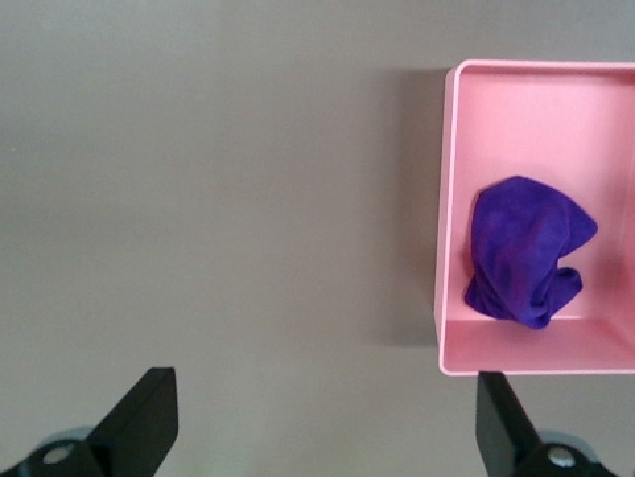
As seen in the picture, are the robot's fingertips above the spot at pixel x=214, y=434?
yes

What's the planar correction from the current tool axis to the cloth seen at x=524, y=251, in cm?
right: 18.4 centimeters and down: 4.3 centimeters

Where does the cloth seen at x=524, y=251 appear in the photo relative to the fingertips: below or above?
above

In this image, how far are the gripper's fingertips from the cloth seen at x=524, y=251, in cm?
42.2 centimeters

